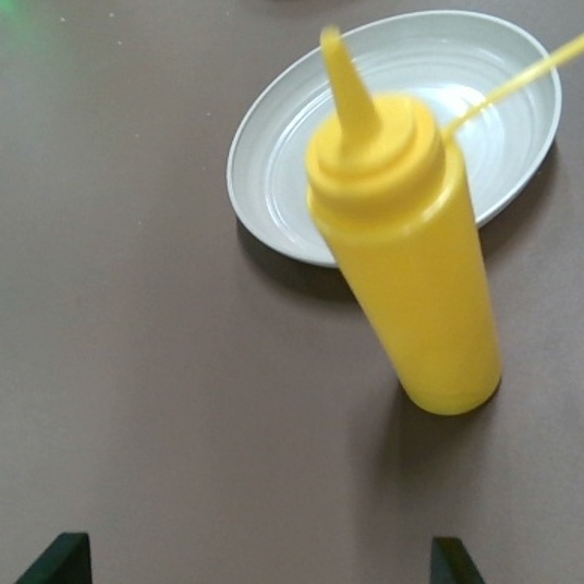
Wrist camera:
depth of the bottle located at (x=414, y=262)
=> Its depth is about 17 centimetres.
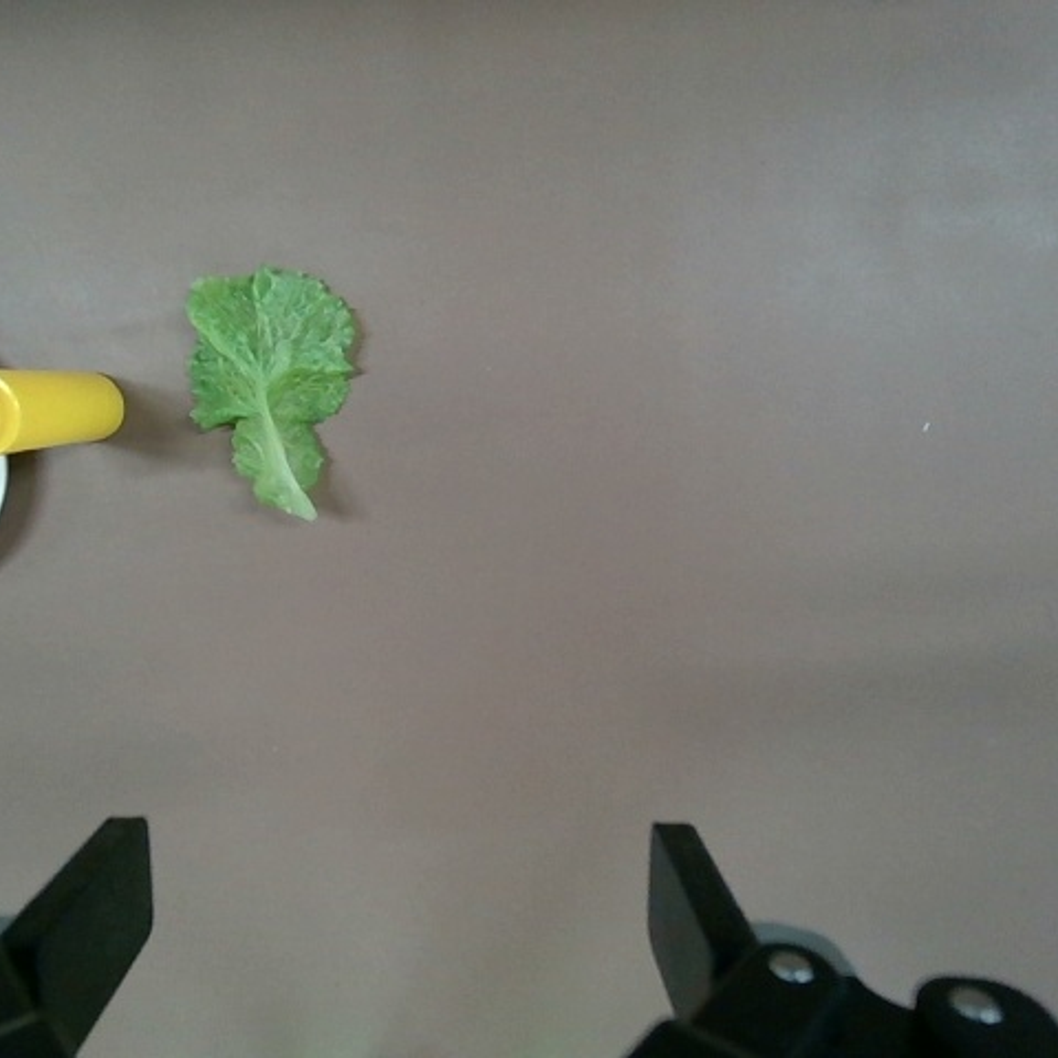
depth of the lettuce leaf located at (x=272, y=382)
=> Its depth is about 57 centimetres.
